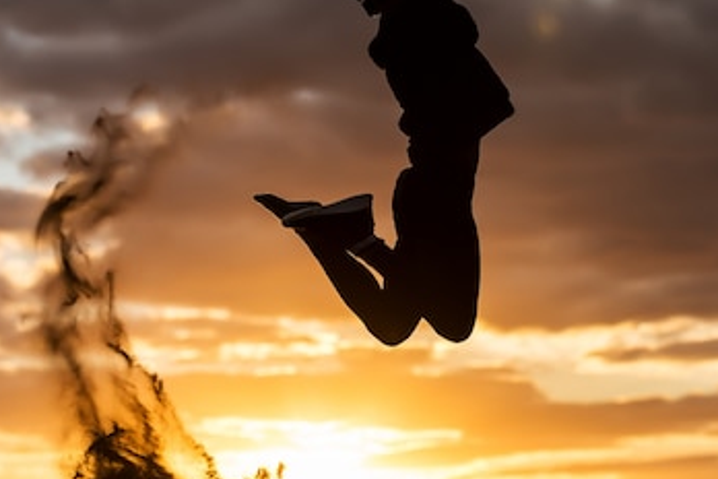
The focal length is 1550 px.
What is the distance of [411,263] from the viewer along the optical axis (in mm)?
8212

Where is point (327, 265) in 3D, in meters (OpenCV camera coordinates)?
(-0.17, 0.14, 8.41)

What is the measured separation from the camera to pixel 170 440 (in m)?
10.4

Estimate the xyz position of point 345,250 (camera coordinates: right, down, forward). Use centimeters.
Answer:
(-7, 6, 841)

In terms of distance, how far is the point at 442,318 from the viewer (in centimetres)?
815

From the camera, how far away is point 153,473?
1002 centimetres

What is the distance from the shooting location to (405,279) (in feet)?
27.0

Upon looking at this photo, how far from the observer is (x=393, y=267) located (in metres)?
8.29

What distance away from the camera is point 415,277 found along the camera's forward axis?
8180mm

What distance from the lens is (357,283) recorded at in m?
8.34

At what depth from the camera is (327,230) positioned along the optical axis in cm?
840
